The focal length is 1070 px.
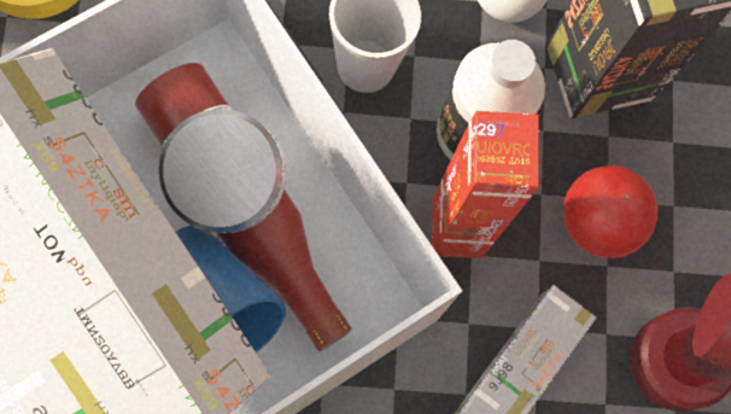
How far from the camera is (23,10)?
84.8cm

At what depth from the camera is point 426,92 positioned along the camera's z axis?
2.857 ft

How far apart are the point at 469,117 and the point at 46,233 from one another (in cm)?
31.8

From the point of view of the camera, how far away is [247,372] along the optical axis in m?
0.614

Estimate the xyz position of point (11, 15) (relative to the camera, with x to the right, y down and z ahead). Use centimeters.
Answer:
(-28.1, -15.2, 86.2)

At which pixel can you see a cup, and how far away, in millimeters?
(372, 28), 857 millimeters

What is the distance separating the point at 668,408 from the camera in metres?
0.807

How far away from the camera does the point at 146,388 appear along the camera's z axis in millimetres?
585

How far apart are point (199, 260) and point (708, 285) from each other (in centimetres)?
40.2

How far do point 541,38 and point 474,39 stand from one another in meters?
0.056

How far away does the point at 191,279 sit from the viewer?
61.5 centimetres

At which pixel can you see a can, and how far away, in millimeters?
(222, 171), 733 millimeters

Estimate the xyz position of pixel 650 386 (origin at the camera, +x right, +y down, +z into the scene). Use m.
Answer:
(0.213, 0.134, 0.791)

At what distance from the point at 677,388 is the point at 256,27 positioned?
1.349 ft

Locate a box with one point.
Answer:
(492, 410)

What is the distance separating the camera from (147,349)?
22.64 inches

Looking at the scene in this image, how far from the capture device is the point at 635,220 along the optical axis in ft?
2.588
